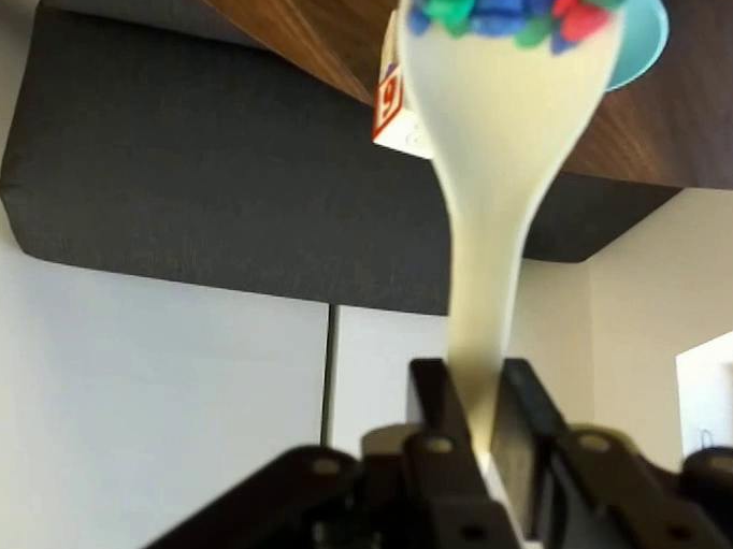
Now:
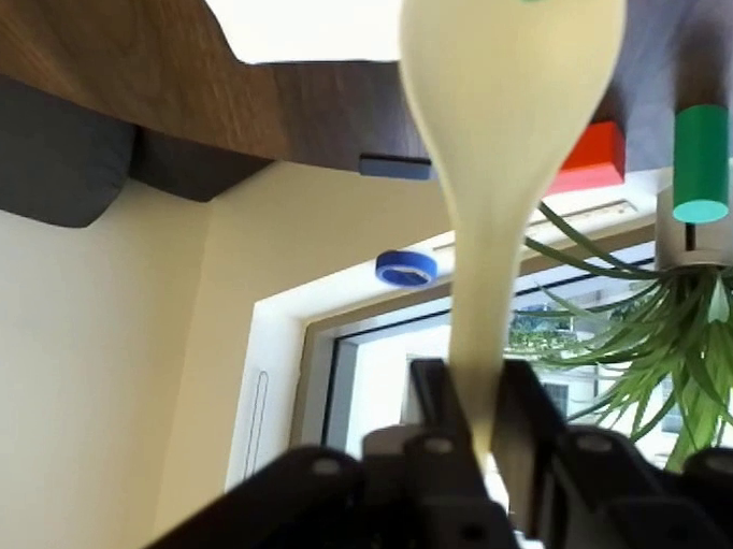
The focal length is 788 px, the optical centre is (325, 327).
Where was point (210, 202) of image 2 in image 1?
[587, 260]
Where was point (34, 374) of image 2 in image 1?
hidden
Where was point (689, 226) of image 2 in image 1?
out of view
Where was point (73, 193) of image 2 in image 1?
hidden
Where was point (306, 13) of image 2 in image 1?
out of view
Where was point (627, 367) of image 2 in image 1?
out of view
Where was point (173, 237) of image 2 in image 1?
[557, 305]
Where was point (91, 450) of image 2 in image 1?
hidden
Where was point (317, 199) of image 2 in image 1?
out of view
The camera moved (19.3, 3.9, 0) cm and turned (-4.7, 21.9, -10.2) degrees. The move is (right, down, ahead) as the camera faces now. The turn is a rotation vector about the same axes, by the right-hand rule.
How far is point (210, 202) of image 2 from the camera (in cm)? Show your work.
Same point in image 1: (587, 260)
Lens distortion: small
Without the rotation = (587, 260) rotated by (4.7, -21.9, 10.2) degrees = (292, 218)
Disparity in x = 292 − 210 = 82 px
Pixels from centre = 292 − 325 = -33 px
Depth = (focal length × move right − pixels from centre × move ahead) / disparity = (788 × 19.3 − (-33) × 0) / 82 = (15208.4 − 0) / 82 = 15208.4 / 82 = 185.5 cm
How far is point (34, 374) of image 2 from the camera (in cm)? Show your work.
Same point in image 1: hidden, so can't triangulate
Depth by eye ≈ 158.2 cm
